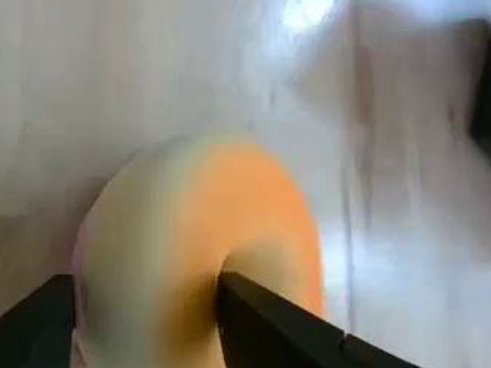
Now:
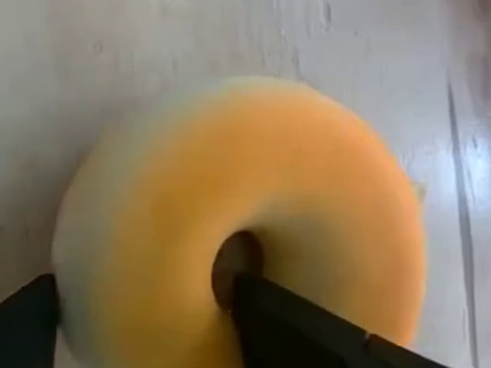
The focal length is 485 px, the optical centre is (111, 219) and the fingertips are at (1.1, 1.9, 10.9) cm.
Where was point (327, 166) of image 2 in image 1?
[286, 210]
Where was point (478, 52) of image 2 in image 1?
[360, 147]
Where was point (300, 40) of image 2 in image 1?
[255, 116]
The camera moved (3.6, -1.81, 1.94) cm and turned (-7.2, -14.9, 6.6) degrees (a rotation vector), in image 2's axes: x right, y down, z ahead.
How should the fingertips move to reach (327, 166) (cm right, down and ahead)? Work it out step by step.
Same point in image 1: (286, 210)
Lens distortion: small
Corrected for the turn = (286, 210) rotated by (7.2, 14.9, -6.6) degrees = (445, 111)
Shift in x = 445 - 327 = 118 px
Pixels from centre = 445 - 111 = 334 px
Depth = (focal length * move right - pixels from centre * move ahead) / shift = (485 * 3.6 - 334 * 1.94) / 118 = (1746 - 647.96) / 118 = 1098.04 / 118 = 9.3 cm
Right of the camera = (x - centre x) * depth / focal length = (327 - 111) * 9.3 / 485 = 4.1 cm
Down from the camera = (y - centre y) * depth / focal length = (166 - 219) * 9.3 / 485 = -1.0 cm
Offset = (right, down, depth) - fingertips = (4.1, -1.0, 9.3) - (1.1, 1.9, 10.9) = (3.0, -2.9, -1.6) cm
If I closed now, would that point be between the fingertips? no
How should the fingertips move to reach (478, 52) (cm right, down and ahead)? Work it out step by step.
Same point in image 1: (360, 147)
Lens distortion: small
Corrected for the turn = (360, 147) rotated by (7.2, 14.9, -6.6) degrees = (545, 18)
Shift in x = 545 - 478 = 67 px
Pixels from centre = 545 - 111 = 434 px
Depth = (focal length * move right - pixels from centre * move ahead) / shift = (485 * 3.6 - 434 * 1.94) / 67 = (1746 - 841.96) / 67 = 904.04 / 67 = 13.5 cm
Right of the camera: about 10.4 cm
Down from the camera: about -4.8 cm
Offset = (right, down, depth) - fingertips = (10.4, -4.8, 13.5) - (1.1, 1.9, 10.9) = (9.3, -6.7, 2.6) cm
If I closed now, would that point be between the fingertips? no
